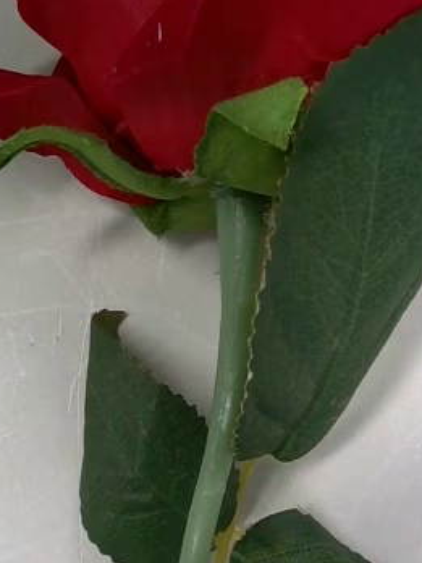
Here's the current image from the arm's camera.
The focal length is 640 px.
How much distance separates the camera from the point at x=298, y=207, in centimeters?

Roughly 8.7 centimeters.

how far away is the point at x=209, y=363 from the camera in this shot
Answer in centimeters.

Roughly 13.2 centimeters.

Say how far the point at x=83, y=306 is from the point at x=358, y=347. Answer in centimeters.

Roughly 5.9 centimeters.

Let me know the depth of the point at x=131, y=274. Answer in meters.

Roughly 0.134 meters.

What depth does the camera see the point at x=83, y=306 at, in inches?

Roughly 5.2 inches.

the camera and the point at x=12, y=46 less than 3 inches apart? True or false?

False.

